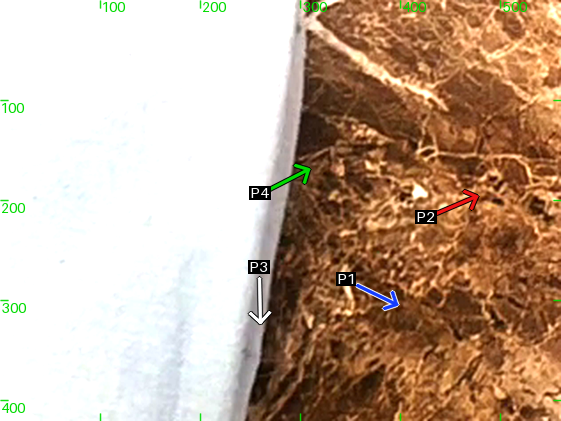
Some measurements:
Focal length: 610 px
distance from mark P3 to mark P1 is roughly 4 cm
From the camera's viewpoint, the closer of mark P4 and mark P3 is mark P3.
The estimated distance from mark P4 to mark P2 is 5 cm.
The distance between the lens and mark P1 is 16 cm.
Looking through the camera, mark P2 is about 16 cm away.
